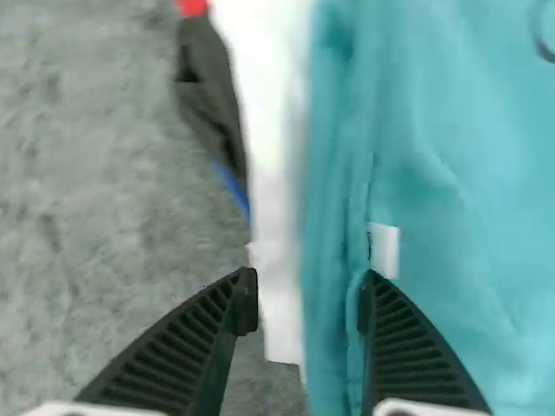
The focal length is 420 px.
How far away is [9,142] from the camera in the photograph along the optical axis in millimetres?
203

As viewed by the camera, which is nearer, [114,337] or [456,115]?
[456,115]

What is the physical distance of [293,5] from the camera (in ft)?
0.47

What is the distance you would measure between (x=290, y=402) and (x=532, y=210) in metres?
0.14

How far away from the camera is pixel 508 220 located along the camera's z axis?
0.476 feet

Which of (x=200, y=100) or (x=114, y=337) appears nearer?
(x=200, y=100)

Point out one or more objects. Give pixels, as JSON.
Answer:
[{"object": "teal shirt", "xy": [448, 156]}]

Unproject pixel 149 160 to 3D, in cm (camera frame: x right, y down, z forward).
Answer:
(-6.1, -2.3, 20.5)

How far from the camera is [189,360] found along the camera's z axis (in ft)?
0.30

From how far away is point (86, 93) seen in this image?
0.666 feet

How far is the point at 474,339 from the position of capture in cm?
14.4

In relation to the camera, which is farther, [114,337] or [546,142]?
[114,337]

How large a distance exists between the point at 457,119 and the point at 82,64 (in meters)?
0.17

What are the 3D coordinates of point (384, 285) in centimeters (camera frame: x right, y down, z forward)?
(3.1, 2.2, 12.0)

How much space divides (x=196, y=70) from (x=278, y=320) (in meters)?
0.09

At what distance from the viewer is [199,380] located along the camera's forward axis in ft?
0.29

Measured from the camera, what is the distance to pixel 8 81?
7.95 inches
